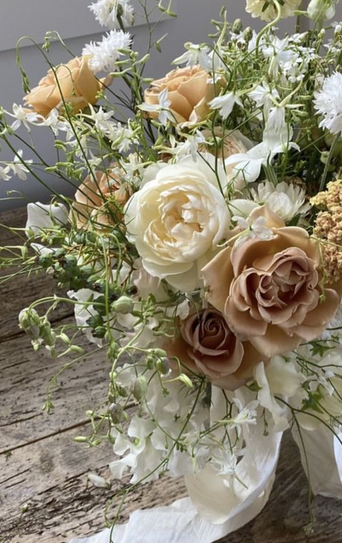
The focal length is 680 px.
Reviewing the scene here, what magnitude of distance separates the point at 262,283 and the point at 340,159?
0.48 feet

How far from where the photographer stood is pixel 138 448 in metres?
0.54

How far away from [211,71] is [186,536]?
44 centimetres

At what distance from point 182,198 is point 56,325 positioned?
47cm

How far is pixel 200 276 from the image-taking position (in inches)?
18.6

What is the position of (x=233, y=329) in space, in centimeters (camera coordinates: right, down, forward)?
(4, 4, 45)

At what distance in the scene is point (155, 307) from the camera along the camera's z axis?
1.64 feet

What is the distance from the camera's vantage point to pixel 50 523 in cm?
69

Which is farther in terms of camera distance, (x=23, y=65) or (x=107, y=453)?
(x=23, y=65)

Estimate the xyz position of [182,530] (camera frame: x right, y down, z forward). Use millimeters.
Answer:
(12, 255, 663)

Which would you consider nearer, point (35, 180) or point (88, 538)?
point (88, 538)

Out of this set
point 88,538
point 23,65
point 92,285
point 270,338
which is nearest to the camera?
point 270,338

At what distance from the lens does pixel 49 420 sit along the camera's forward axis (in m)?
0.78

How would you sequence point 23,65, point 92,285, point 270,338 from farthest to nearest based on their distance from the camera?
point 23,65 > point 92,285 > point 270,338

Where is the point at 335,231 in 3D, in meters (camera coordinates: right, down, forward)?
(0.11, -0.03, 0.44)

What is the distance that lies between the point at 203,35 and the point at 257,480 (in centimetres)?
76

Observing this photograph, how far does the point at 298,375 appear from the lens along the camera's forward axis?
0.50m

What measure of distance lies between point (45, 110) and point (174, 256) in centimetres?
21

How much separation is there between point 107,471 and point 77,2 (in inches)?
25.7

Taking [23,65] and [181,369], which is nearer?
[181,369]

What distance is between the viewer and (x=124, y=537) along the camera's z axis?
66 cm

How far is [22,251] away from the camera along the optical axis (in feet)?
1.70

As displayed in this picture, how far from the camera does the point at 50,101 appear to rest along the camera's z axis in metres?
0.57
